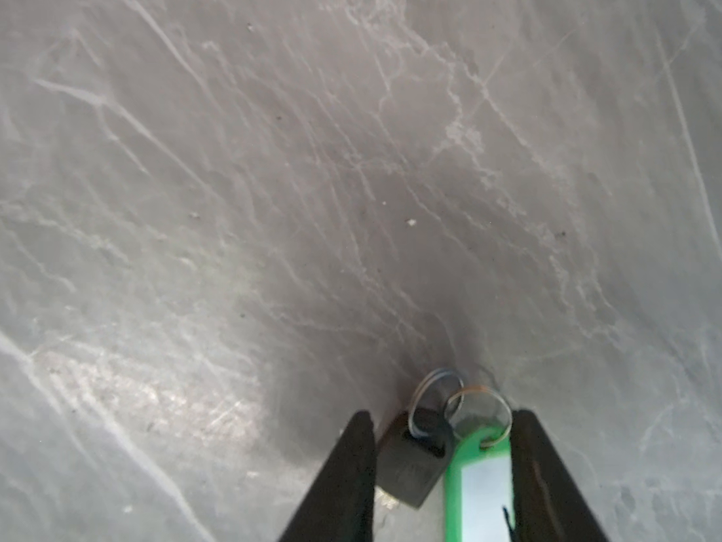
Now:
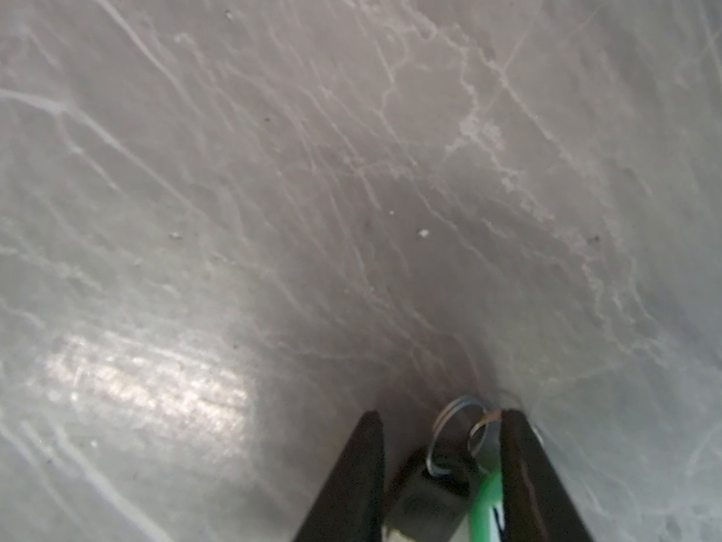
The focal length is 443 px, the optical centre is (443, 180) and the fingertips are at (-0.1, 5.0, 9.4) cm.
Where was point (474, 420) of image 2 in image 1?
[451, 391]
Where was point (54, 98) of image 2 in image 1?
[96, 92]
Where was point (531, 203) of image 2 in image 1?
[506, 200]
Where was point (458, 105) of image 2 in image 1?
[444, 112]
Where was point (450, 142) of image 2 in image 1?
[437, 144]
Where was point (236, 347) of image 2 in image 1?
[243, 316]
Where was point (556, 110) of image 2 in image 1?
[530, 120]
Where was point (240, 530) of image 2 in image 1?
[239, 482]
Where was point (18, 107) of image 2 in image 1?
[65, 99]
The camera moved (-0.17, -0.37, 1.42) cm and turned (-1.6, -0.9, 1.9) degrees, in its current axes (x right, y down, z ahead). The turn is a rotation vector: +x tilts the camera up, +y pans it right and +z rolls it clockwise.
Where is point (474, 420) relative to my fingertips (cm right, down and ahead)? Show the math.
Match in image 1: (451, 391)
Lens distortion: small
Without the rotation = (451, 391) rotated by (1.6, 0.9, -1.9) degrees = (465, 376)
Disparity in y = 376 - 420 = -44 px
Pixels from centre = 376 - 180 = 196 px
Depth = (focal length * move down - pixels from centre * move ahead) / disparity = (443 * (-0.37) - 196 * 1.42) / (-44) = (-163.91 - 278.32) / (-44) = -442.23 / (-44) = 10.1 cm
Right of the camera ≈ 0.7 cm
Down from the camera ≈ 5.2 cm
Offset = (right, down, depth) - fingertips = (0.7, 5.2, 10.1) - (-0.1, 5.0, 9.4) = (0.8, 0.2, 0.7) cm
Is that point where the fingertips would close? yes
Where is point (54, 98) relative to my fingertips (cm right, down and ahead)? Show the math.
Match in image 1: (96, 92)
Lens distortion: small
Without the rotation = (96, 92) rotated by (1.6, 0.9, -1.9) degrees = (102, 92)
Disparity in x = 102 - 54 = 48 px
Pixels from centre = 102 - 443 = -341 px
Depth = (focal length * move right - pixels from centre * move ahead) / disparity = (443 * (-0.17) - (-341) * 1.42) / 48 = (-75.31 - (-484.22)) / 48 = 408.91 / 48 = 8.5 cm
Right of the camera = (x - centre x) * depth / focal length = (54 - 443) * 8.5 / 443 = -7.5 cm
Down from the camera = (y - centre y) * depth / focal length = (98 - 180) * 8.5 / 443 = -1.6 cm
Offset = (right, down, depth) - fingertips = (-7.5, -1.6, 8.5) - (-0.1, 5.0, 9.4) = (-7.4, -6.6, -0.9) cm
Is that point where the fingertips would close? no
